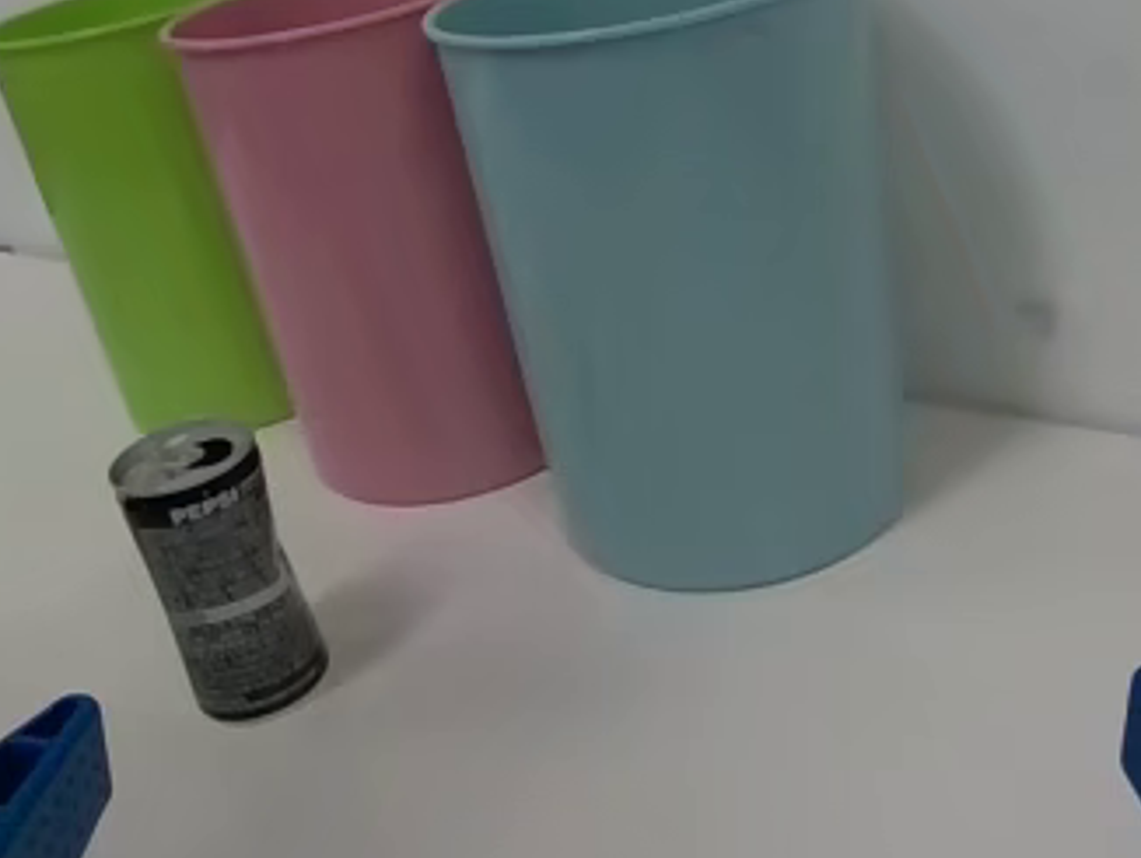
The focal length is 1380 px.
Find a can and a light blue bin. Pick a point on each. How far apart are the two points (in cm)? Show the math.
Can: at (201, 513), depth ≈ 47.2 cm
Light blue bin: at (684, 208), depth ≈ 46.1 cm
Offset in the image plane ≈ 19.5 cm
Depth offset = 47.2 − 46.1 = 1.1 cm
Distance = √(offset in the image plane² + depth offset²) = √(19.5² + 1.1²) = 19.5 cm
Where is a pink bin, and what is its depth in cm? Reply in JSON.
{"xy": [334, 138], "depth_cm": 55.4}
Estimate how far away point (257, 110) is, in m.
0.556
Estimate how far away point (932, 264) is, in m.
0.605
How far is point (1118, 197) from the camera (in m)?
0.543
